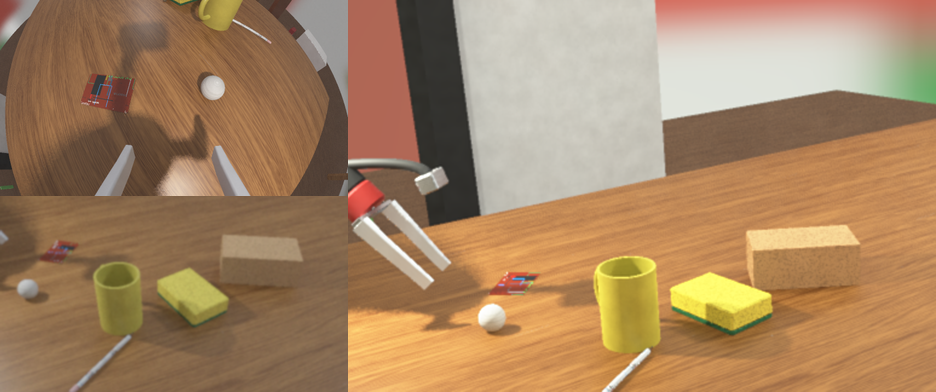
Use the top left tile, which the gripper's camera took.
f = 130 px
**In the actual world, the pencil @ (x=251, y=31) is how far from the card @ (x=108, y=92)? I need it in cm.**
34.3

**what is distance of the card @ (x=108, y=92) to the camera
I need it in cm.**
17.8

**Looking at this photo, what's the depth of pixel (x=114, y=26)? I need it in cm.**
22.6

